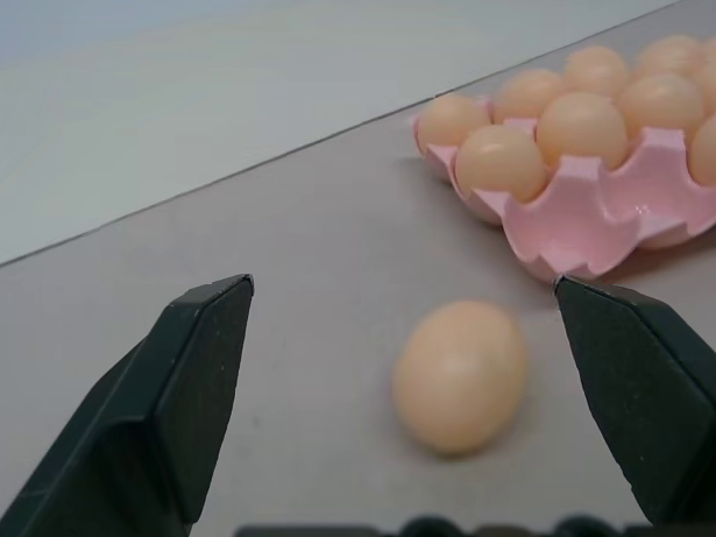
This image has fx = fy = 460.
The spot at pixel (x=454, y=362) appears at a camera distance of 13.5 centimetres.
In the depth comparison of the spot at pixel (x=509, y=346) and the spot at pixel (x=330, y=397), the closer one is the spot at pixel (x=509, y=346).
For the spot at pixel (x=383, y=185) versus the spot at pixel (x=370, y=273), the deeper object is the spot at pixel (x=383, y=185).
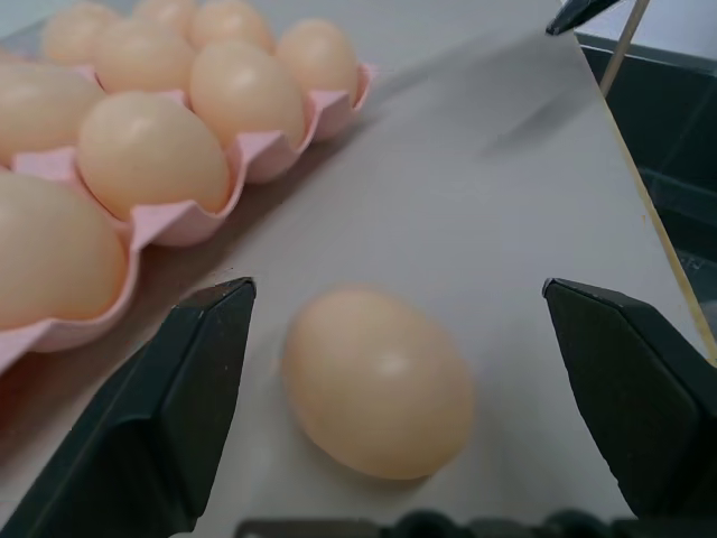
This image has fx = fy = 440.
The spot at pixel (x=255, y=243) appears at a camera distance of 16.0 centimetres.
In the depth comparison of the spot at pixel (x=230, y=121) and the spot at pixel (x=518, y=144), the closer one is the spot at pixel (x=230, y=121).
For the spot at pixel (x=128, y=226) versus the spot at pixel (x=497, y=149), the deeper object is the spot at pixel (x=497, y=149).
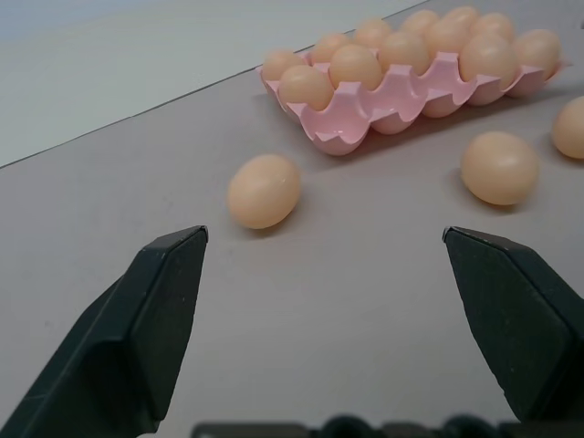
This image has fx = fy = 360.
The spot at pixel (x=378, y=224) appears at a camera distance of 21.2 centimetres.
In the depth comparison of the spot at pixel (x=556, y=135) and the spot at pixel (x=432, y=51), the closer one is the spot at pixel (x=556, y=135).
For the spot at pixel (x=257, y=131) versus the spot at pixel (x=268, y=296), the deeper object is the spot at pixel (x=257, y=131).
